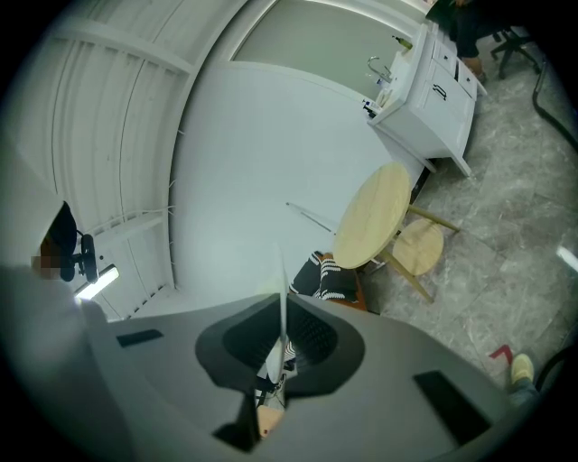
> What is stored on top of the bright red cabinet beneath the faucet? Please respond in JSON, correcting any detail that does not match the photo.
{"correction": "The cabinet beneath the faucet is white, not bright red."}
> Measure the straight-line distance from the spot at pixel (327, 217) to the table at (384, 217).
I'd say 87 cm.
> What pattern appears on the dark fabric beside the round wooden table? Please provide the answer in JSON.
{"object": "dark fabric", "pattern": "white stripes"}
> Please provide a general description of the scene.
The photo shows a tilted, wide-angle view of an indoor room with white walls and a grey floor. A round wooden table stands near a white cabinet with a faucet above it, and parts of people are visible near the edges of the view. A grey gripper with dark pads occupies the lower part of the photo.
> How far off is the spot at pixel (283, 170) from whoever took this picture?
123 cm or so.
> Out of the spot at pixel (327, 217) and the table at (384, 217), which is closer in?
I'd say the table at (384, 217).
